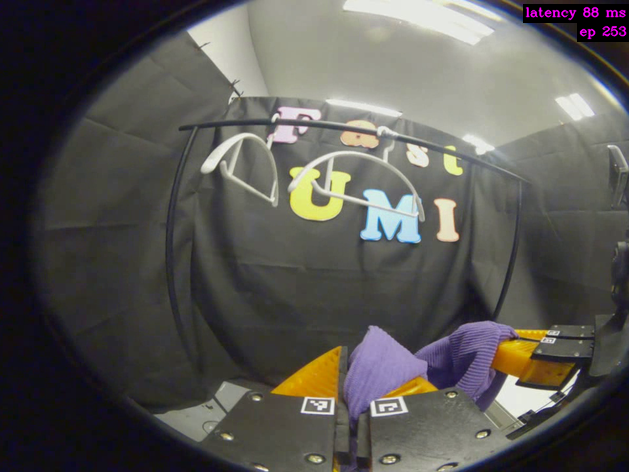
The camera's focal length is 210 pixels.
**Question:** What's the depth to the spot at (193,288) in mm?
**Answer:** 923

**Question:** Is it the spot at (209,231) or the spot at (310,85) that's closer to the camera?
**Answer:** spot at (209,231)

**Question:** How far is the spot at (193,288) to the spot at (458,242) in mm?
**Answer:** 1454

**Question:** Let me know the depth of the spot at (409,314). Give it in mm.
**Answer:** 969

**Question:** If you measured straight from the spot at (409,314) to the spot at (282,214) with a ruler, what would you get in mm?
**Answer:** 892

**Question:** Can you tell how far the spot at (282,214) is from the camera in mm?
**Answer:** 998

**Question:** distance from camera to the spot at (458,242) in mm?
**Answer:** 963

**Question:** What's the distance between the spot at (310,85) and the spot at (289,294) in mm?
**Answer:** 3022

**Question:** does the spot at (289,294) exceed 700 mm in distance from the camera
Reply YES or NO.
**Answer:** YES

